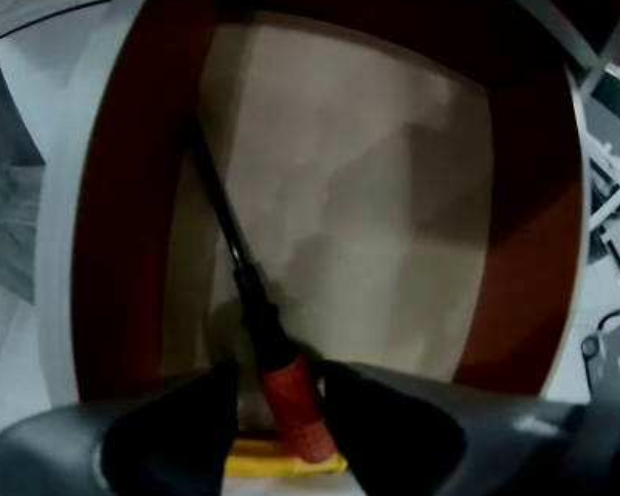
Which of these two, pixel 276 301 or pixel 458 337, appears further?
pixel 458 337

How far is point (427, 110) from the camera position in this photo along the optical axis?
116 mm

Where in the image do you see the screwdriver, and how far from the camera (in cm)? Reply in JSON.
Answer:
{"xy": [292, 391], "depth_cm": 9.6}

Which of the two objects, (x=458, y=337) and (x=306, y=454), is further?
(x=458, y=337)

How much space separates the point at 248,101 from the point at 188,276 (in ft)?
0.287

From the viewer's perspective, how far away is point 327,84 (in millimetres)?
104

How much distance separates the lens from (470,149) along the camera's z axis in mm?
123

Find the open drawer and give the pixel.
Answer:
(112, 262)

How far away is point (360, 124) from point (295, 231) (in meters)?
0.062

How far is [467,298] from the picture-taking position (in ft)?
0.417

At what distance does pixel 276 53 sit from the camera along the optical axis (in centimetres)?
9.8

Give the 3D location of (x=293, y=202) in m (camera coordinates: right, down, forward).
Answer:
(-0.007, -0.021, 0.105)

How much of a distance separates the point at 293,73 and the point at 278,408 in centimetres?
16.1

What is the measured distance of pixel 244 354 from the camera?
0.341 ft

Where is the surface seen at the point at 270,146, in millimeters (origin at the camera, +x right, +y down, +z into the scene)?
(-17, -47, 101)

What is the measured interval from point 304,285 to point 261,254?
2.5 centimetres

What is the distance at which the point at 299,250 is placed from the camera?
107 millimetres

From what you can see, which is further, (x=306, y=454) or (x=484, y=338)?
(x=484, y=338)

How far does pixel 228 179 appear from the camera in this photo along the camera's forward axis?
98 millimetres
